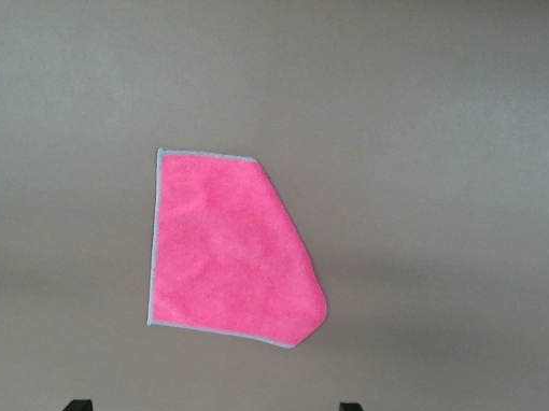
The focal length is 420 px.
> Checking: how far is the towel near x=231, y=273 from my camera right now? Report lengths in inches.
21.5 in
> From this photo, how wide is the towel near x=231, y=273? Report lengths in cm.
19.8 cm
